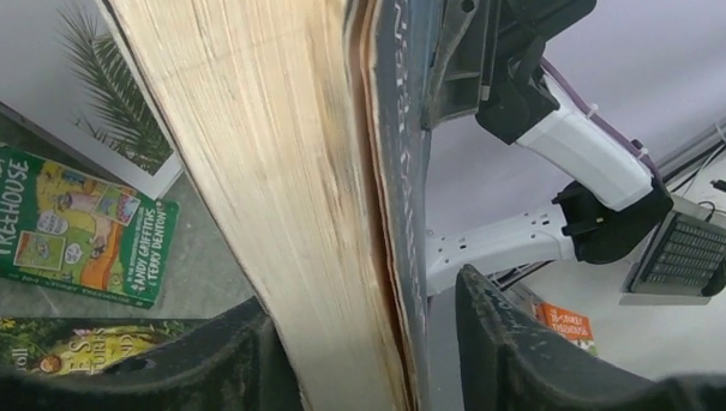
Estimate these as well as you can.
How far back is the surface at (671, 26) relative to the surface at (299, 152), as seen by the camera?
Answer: 22.6 inches.
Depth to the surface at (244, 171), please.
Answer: 3.7 inches.
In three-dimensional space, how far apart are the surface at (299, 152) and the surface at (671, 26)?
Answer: 29.7 inches.
